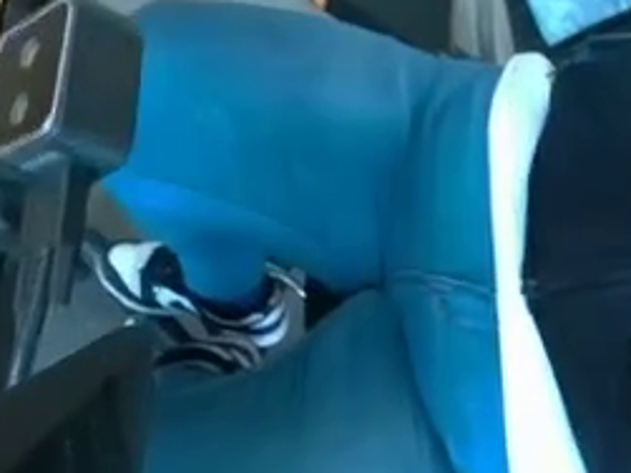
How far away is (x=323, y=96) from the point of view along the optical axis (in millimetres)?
674

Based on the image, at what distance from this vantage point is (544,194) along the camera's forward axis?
1.881 feet

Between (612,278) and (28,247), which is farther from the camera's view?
(612,278)

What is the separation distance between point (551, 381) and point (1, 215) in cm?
39.6

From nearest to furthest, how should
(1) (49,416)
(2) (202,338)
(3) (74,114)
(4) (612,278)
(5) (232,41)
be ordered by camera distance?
(1) (49,416) < (3) (74,114) < (4) (612,278) < (5) (232,41) < (2) (202,338)

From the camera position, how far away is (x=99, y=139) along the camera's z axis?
0.22m

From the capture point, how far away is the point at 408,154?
676 mm

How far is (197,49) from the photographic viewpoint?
67.6 centimetres

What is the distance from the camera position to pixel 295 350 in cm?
65.9

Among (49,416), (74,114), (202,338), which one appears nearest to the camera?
(49,416)

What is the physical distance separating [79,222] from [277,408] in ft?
1.30

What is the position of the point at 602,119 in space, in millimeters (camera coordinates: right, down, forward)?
(202, -83, 576)

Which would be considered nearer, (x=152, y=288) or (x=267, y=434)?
(x=267, y=434)

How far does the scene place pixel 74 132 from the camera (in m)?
0.22

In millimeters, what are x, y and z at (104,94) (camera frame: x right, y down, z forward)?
(-59, -40, 227)

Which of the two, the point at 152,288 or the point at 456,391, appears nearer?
the point at 456,391

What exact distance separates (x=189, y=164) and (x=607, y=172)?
331 mm

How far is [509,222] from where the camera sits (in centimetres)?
57.5

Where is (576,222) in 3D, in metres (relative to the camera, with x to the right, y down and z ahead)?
(0.174, -0.009, 0.544)

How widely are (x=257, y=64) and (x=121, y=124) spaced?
46.0cm

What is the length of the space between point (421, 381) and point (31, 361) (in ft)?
1.32

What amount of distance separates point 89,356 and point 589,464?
1.654ft

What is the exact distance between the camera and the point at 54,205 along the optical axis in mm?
225
